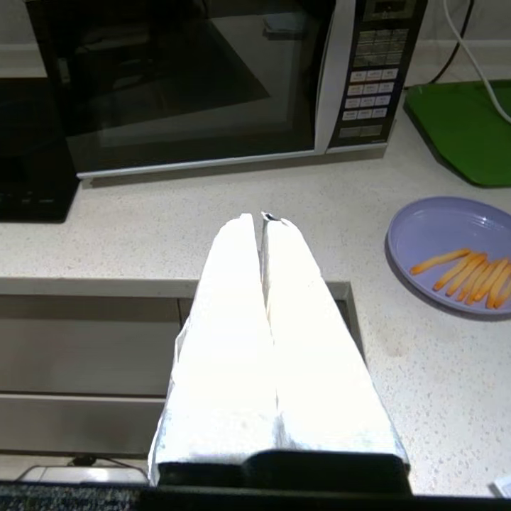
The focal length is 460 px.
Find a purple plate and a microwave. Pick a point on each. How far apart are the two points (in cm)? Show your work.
Purple plate: at (443, 224), depth ≈ 63.3 cm
Microwave: at (197, 82), depth ≈ 60.1 cm
Offset across the image ≈ 38.7 cm
Depth offset = 63.3 - 60.1 = 3.2 cm
Total distance = sqrt(offset across the image^2 + depth offset^2) = sqrt(38.7^2 + 3.2^2) = 38.8 cm
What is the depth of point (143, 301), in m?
0.654
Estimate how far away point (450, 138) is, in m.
0.760
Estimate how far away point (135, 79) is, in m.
0.587
